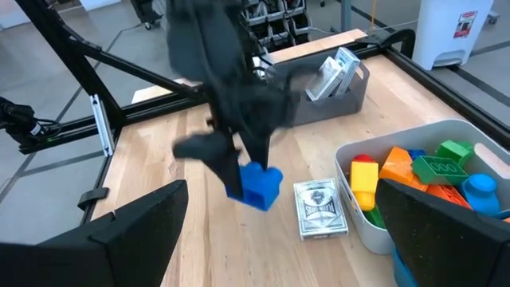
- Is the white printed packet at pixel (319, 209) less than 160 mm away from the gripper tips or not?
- No
